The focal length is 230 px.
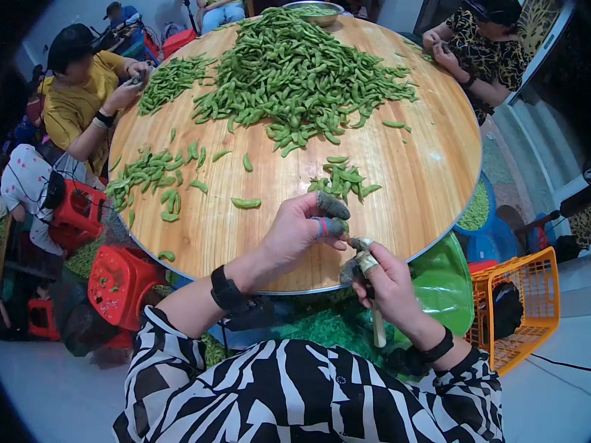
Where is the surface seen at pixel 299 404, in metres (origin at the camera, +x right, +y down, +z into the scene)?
(0.000, 0.175, 0.166)

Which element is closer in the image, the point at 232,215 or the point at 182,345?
the point at 182,345

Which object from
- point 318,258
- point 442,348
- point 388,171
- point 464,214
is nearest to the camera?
point 442,348

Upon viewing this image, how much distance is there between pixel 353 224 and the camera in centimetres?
39.1

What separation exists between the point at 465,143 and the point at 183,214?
672 mm

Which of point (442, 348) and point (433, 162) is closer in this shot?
point (442, 348)

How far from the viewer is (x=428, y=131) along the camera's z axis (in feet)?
1.47

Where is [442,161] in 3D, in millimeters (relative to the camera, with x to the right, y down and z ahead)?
(328, -140, 421)

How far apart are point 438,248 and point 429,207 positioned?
0.13m

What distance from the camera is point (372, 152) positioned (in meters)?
0.43

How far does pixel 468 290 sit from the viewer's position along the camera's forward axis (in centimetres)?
38.0

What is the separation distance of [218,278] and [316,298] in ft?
0.99

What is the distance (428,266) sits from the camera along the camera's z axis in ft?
1.55

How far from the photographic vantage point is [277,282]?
1.190ft

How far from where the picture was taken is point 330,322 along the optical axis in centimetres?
35.4

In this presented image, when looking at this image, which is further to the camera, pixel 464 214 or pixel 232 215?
pixel 464 214

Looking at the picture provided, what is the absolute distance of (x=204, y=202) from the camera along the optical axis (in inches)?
16.29

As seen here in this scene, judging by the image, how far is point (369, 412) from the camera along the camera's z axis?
155 mm

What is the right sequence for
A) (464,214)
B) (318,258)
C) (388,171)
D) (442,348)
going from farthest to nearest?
1. (464,214)
2. (388,171)
3. (318,258)
4. (442,348)

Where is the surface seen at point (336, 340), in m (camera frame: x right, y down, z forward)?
(0.061, 0.182, 0.308)

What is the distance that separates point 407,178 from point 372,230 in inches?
5.48

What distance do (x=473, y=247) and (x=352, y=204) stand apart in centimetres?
108.6

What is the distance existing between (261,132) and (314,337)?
409 millimetres
